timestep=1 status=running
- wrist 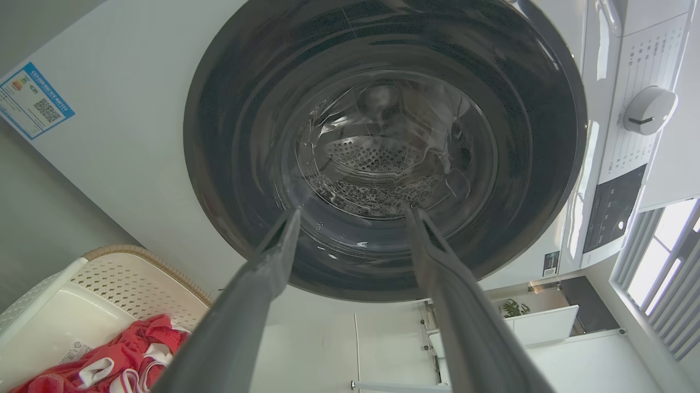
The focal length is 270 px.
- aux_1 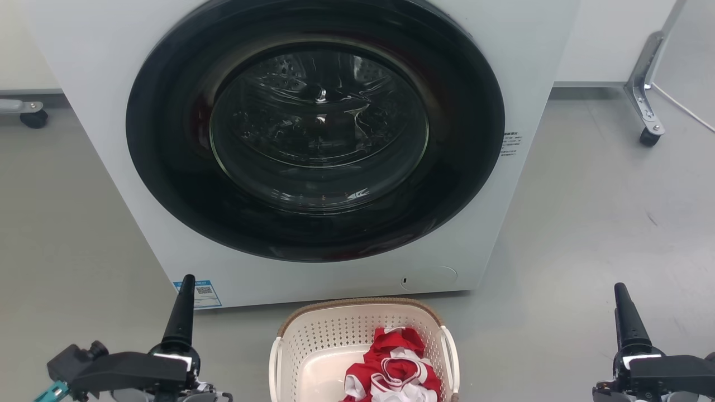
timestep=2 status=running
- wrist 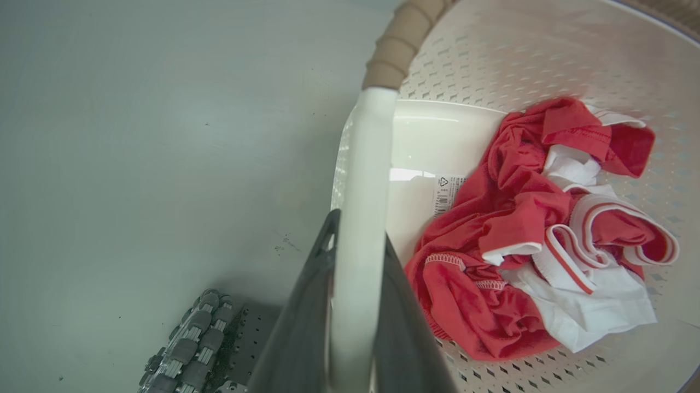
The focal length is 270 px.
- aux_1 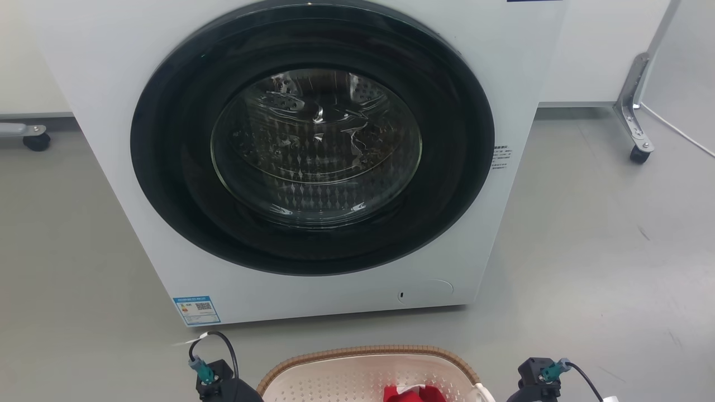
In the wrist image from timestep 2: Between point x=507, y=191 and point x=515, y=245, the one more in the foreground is point x=515, y=245.
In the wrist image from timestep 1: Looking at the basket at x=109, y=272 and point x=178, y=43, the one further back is the basket at x=109, y=272.
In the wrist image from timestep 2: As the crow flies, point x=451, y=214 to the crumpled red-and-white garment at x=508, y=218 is forty-four millimetres.
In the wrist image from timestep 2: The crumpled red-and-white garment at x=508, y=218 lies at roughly one hundred seventy-seven millimetres from the camera.
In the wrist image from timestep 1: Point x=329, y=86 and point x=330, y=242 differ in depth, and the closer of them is point x=329, y=86.
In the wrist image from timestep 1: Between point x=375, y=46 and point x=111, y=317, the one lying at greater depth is point x=111, y=317.
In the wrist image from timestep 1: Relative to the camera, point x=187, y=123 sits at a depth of three hundred twenty-six millimetres.
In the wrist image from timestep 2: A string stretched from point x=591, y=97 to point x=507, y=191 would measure ninety millimetres.
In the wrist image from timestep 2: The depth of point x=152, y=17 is two hundred ninety-nine millimetres.
